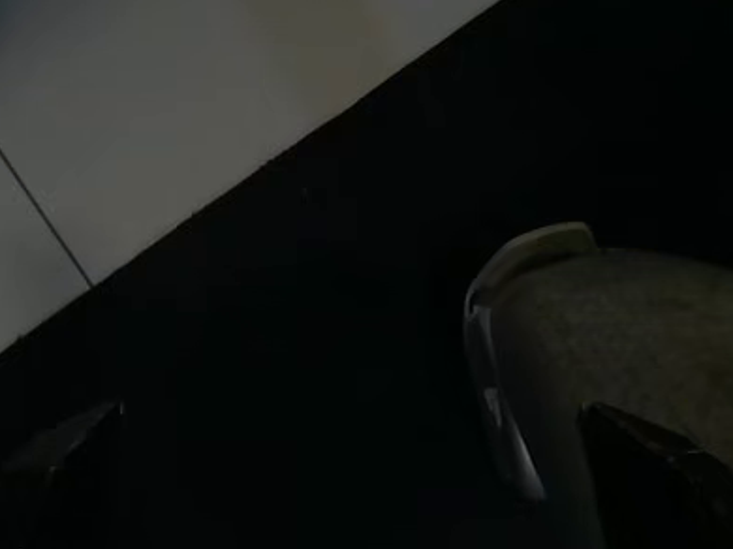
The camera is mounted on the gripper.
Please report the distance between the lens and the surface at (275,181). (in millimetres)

504

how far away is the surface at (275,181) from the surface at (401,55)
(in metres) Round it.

0.11

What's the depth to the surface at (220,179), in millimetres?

507

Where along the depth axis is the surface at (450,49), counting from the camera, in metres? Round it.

0.49

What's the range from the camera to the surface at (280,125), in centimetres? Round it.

50

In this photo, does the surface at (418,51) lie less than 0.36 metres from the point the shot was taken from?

no

